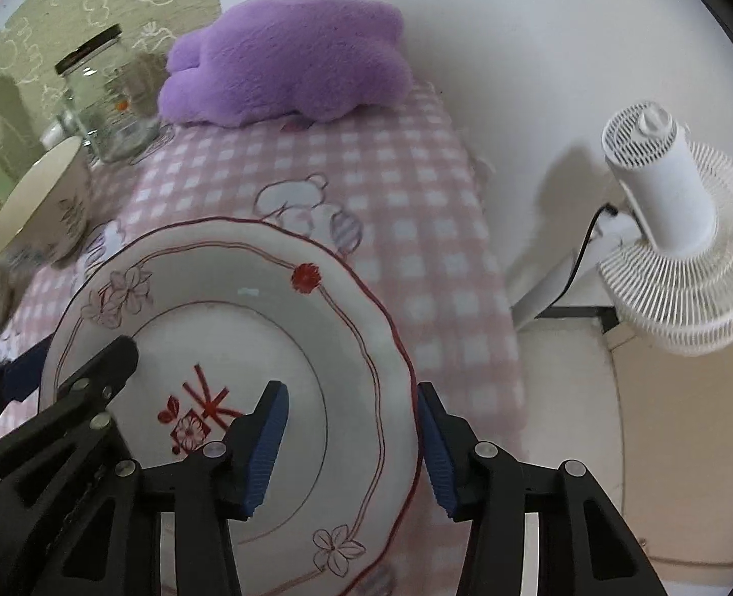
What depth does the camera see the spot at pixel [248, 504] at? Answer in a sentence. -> I'd estimate 5.9 cm.
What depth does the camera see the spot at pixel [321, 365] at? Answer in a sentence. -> I'd estimate 12.4 cm.
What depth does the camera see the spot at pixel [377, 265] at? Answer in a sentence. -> I'd estimate 16.3 cm.
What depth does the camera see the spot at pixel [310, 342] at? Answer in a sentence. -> I'd estimate 12.6 cm.
